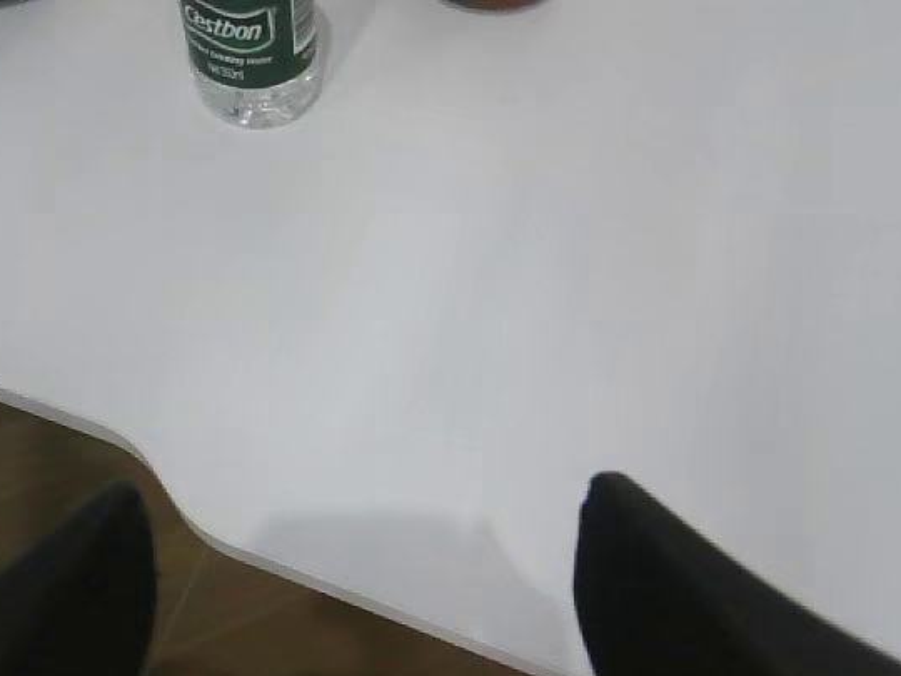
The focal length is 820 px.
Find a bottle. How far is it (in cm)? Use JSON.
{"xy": [251, 50], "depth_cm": 32.2}
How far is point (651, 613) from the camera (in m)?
0.094
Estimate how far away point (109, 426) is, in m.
0.290
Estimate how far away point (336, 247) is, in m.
0.327
